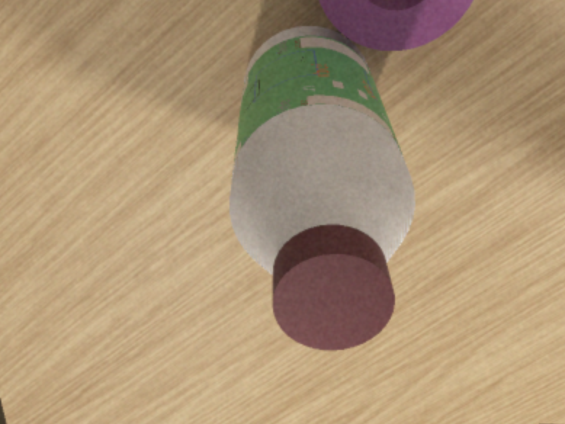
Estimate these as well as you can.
When you look at this photo, can you tell me which of the two, the point at [234, 289] or the bottle at [320, 188], is positioned farther away from the camera that took it?
A) the point at [234, 289]
B) the bottle at [320, 188]
Answer: A)
From this vantage point, how far off is the point at [288, 211]?
A) 17.3 cm
B) 8.2 cm
Answer: A)
Which is at less depth: the point at [401, 177] or the point at [251, 53]?
A) the point at [251, 53]
B) the point at [401, 177]
Answer: B)
Range to the point at [26, 135]?
A) 29.8 cm
B) 57.5 cm
C) 15.5 cm
Answer: A)
What's the z-distance of the point at [481, 363] from the camera?
A) 37.4 cm
B) 5.8 cm
C) 20.1 cm
D) 10.8 cm
Answer: A)
